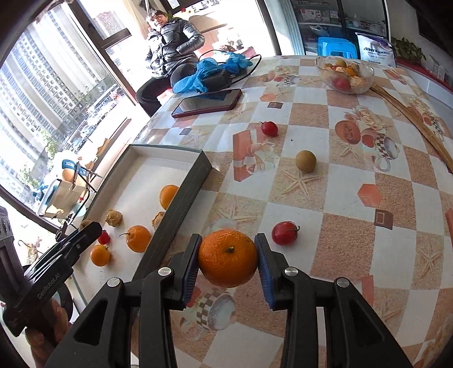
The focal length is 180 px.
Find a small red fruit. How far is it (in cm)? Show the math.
Location: (269, 128)
Endpoints: (260, 129), (278, 129)
Apparent size = 278 - 260 = 18 px
Real size ≈ 2.4 cm
Depth = focal length × real size / apparent size = 180 × 2.4 / 18 = 24.0 cm
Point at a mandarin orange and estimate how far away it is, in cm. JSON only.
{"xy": [228, 262], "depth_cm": 8.9}
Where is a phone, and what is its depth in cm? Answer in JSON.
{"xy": [208, 102], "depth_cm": 33.7}
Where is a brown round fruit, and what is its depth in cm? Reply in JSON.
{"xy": [306, 160], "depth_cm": 17.6}
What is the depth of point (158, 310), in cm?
4.9
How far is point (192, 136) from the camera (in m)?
0.303
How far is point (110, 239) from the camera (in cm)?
24.1
